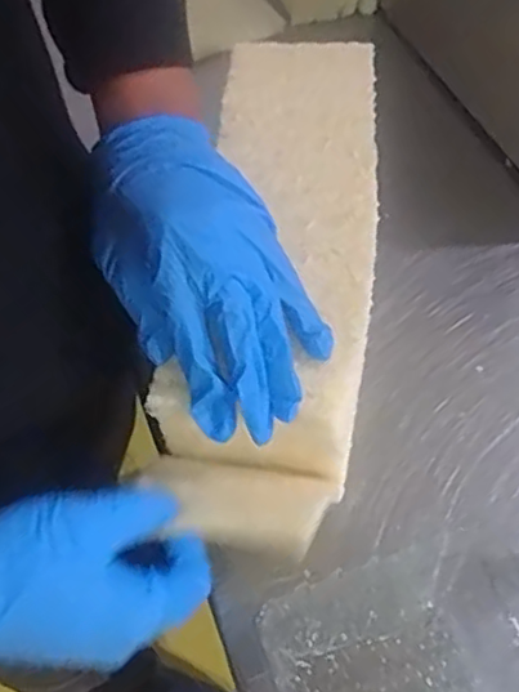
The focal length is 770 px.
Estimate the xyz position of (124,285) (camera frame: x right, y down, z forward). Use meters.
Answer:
(-0.068, -0.030, 0.390)

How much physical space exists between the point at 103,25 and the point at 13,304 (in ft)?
0.488

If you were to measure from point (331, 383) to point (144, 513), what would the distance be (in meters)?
0.113

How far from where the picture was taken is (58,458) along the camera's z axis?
387mm

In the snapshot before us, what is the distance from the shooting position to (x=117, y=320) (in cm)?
39.7

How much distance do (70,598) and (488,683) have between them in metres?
0.221

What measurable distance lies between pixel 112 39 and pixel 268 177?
121 millimetres

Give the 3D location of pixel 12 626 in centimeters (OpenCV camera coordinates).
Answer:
(-10.2, 11.6, 31.2)

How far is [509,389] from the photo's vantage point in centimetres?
49.7

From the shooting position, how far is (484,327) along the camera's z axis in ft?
1.728

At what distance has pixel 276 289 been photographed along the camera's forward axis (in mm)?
389

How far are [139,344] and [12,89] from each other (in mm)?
139

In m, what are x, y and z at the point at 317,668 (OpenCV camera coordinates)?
(0.030, 0.168, 0.391)

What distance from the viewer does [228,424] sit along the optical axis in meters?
0.375

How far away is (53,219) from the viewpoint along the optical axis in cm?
39.4

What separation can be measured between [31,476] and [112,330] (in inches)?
3.29

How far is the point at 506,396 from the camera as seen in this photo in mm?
494

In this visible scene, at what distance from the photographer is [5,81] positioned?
0.386m
